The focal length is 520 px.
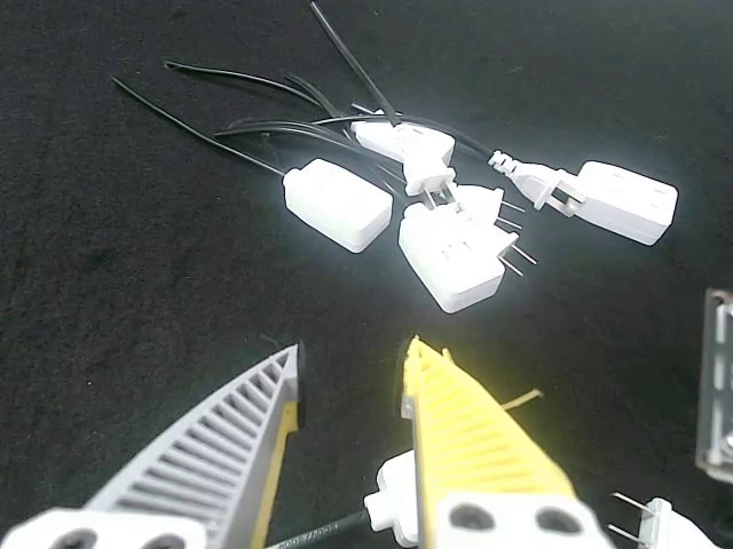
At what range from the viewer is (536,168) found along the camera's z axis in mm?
278

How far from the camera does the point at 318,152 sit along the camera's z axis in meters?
0.29

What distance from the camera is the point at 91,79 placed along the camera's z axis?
1.034 feet

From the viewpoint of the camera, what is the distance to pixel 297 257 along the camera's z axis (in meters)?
0.25

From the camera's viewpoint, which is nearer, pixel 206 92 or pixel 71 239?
pixel 71 239

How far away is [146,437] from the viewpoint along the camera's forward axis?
20.0 centimetres

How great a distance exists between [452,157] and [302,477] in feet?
0.64

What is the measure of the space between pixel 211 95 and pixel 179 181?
0.237ft

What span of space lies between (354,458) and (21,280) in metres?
0.17

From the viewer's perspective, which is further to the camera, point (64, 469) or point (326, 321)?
point (326, 321)

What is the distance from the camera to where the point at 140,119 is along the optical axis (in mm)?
299

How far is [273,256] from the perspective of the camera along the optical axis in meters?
0.25

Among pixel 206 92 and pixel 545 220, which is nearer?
pixel 545 220

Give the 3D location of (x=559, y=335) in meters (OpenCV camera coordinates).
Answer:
(0.095, 0.032, 0.242)

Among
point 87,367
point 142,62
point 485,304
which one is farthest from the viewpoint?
point 142,62

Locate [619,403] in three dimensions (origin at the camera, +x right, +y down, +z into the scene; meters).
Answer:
(0.114, 0.059, 0.226)

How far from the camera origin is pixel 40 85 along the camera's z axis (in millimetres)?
309

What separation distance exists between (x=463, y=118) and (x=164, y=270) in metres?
0.20

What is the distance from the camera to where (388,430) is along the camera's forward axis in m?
0.21

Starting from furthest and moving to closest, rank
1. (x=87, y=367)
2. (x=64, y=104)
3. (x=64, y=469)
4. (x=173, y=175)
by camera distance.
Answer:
(x=64, y=104)
(x=173, y=175)
(x=87, y=367)
(x=64, y=469)

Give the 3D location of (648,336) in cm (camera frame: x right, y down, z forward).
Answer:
(13.8, 3.3, 24.5)

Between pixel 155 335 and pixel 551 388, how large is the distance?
0.17 meters

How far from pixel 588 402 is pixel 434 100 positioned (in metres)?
0.20
